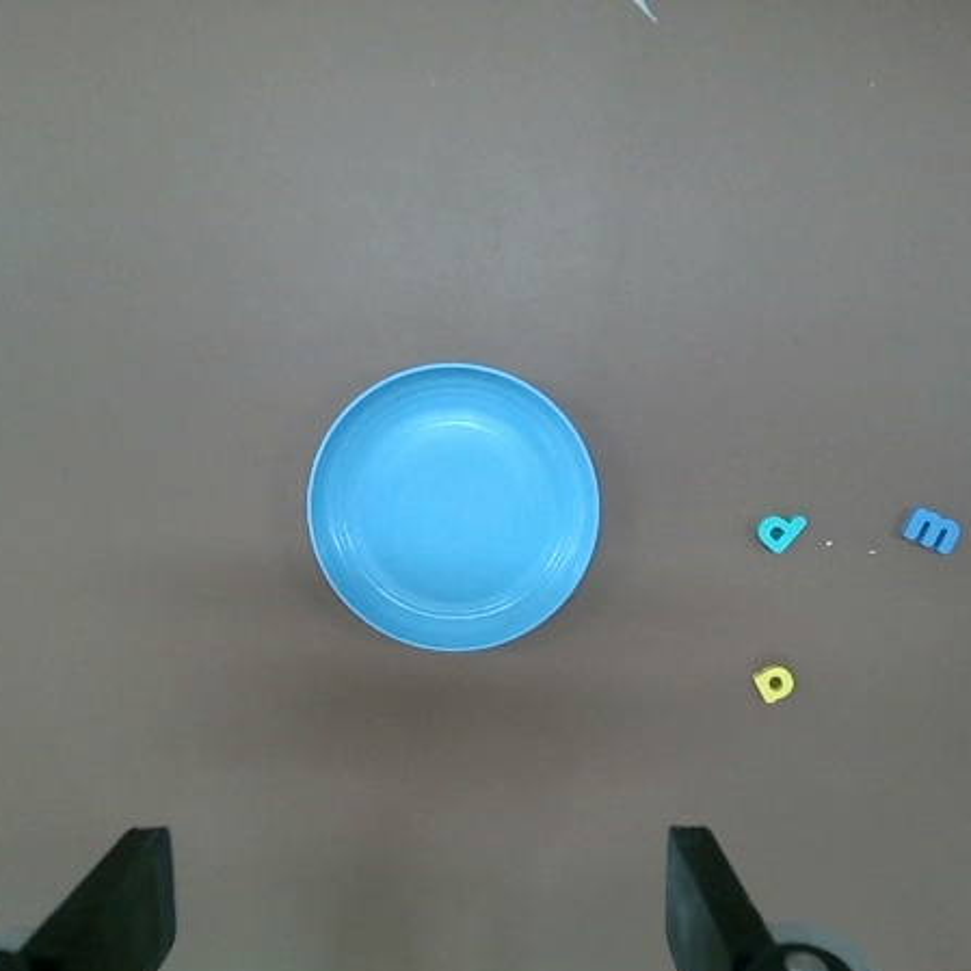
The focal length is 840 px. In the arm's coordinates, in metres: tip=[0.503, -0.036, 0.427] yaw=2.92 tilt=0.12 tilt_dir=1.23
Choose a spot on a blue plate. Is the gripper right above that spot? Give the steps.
Blue plate: pixel (453, 502)
Where the gripper would land: (470, 489)
Offset right in the picture ≈ -0.012 m
Offset up in the picture ≈ -0.009 m
Picture right, in the arm's axes = (cos(yaw), sin(yaw)) = (cos(2.92), sin(2.92)) = (-0.976, 0.220)
Picture up, in the arm's axes = (-sin(yaw), cos(yaw)) = (-0.220, -0.976)
Move = offset right × picture right + offset up × picture up = -0.012 × (-0.976, 0.220) + (-0.009) × (-0.220, -0.976) = (0.014, 0.006) m
New position = tip + move = (0.503, -0.036) + (0.014, 0.006) = (0.517, -0.030) m
Distance to move = √(0.014² + 0.006²) = 0.015 m
Lined up (within 0.02 m)? 0.015 < 0.02, so yes
